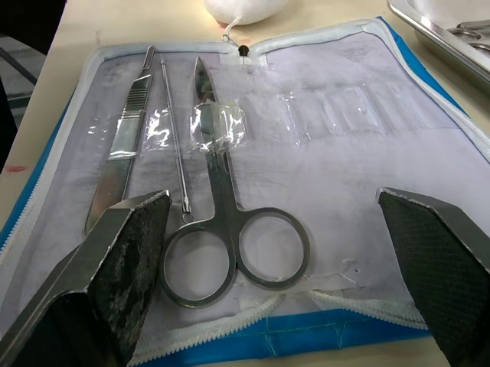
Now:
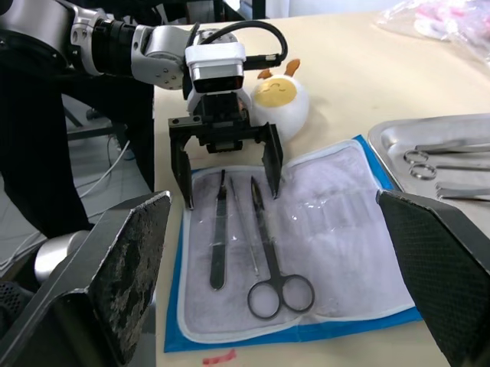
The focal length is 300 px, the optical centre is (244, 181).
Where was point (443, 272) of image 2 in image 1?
on the gripper
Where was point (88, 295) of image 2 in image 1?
on the gripper
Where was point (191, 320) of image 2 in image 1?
hidden
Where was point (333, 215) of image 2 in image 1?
[341, 111]
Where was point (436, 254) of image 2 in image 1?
on the gripper
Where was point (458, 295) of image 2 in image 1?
on the gripper
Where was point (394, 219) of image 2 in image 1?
on the gripper
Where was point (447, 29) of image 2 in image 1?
out of view
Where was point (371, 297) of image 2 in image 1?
hidden
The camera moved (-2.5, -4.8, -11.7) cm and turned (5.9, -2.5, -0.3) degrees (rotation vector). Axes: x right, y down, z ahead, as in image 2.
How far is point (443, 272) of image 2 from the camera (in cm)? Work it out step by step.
Match in image 1: it moves with the camera, so can't triangulate
Depth ≈ 6.8 cm
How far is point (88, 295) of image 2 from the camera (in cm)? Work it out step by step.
Match in image 1: it moves with the camera, so can't triangulate
Depth ≈ 5.4 cm
